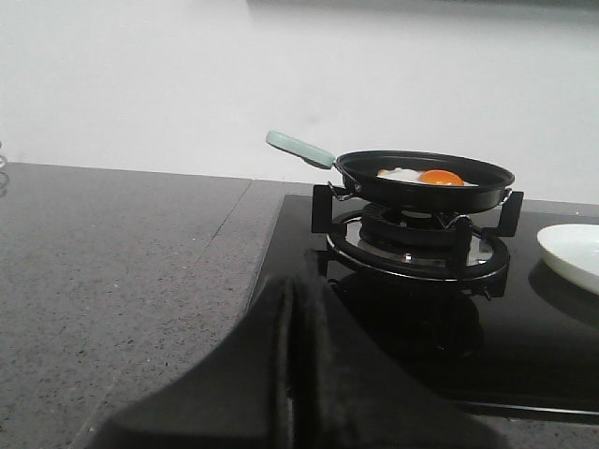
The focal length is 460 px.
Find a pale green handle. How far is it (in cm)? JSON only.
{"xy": [299, 149], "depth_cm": 38.1}
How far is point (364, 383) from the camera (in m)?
0.070
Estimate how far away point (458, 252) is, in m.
0.387
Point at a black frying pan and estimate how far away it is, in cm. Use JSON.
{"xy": [421, 195], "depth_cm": 37.3}
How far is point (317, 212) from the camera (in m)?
0.454
